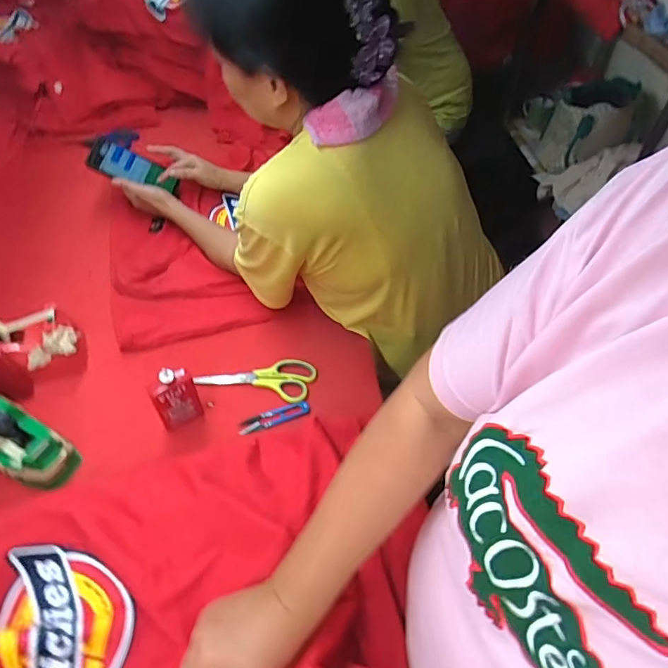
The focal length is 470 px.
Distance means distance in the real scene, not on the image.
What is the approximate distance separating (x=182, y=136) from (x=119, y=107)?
0.161 meters

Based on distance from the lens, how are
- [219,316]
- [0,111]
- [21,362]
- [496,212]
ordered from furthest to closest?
[496,212]
[0,111]
[219,316]
[21,362]

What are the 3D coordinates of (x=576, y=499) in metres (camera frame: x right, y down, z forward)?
(0.114, 0.078, 0.220)

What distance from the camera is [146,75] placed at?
3.885ft

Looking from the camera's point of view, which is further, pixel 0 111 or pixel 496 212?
pixel 496 212

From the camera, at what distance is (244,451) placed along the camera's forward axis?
0.618 meters

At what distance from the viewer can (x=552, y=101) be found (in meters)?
1.620

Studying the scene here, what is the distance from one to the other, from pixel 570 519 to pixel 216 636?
32.4cm

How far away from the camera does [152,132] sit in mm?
1174

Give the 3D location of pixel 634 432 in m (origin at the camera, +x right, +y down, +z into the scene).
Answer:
(0.132, 0.043, 0.204)

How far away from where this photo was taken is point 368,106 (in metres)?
0.579

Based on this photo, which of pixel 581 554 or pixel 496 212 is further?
pixel 496 212

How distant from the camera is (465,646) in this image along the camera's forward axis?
1.045 ft

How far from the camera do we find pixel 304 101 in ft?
1.871

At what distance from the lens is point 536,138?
1.667 m

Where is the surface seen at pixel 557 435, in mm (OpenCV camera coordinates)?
(115, 52, 240)

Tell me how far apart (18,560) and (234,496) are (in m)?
0.231

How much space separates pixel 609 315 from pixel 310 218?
0.416 m

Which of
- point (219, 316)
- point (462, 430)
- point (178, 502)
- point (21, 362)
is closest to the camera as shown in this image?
point (462, 430)

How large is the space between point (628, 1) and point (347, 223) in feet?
3.417

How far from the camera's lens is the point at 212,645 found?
1.296 ft

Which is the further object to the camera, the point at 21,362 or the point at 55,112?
the point at 55,112

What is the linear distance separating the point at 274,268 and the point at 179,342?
0.744 ft
